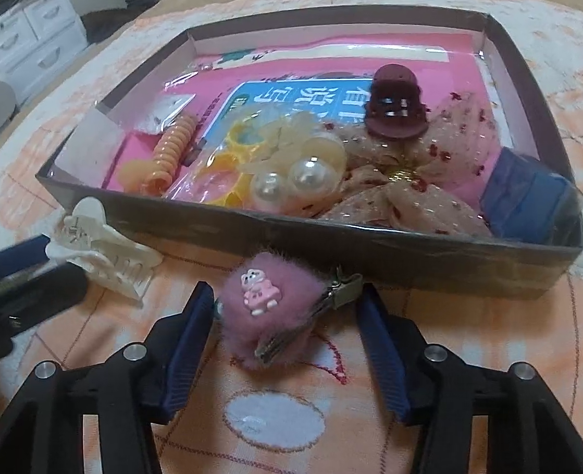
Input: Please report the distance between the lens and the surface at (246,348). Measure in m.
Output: 0.103 m
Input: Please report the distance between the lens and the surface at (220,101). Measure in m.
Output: 0.226 m
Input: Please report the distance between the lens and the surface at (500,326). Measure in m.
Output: 0.100 m
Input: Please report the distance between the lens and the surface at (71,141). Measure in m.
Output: 0.185 m
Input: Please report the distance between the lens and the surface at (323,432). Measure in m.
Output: 0.095 m
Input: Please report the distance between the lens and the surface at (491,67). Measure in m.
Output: 0.185 m
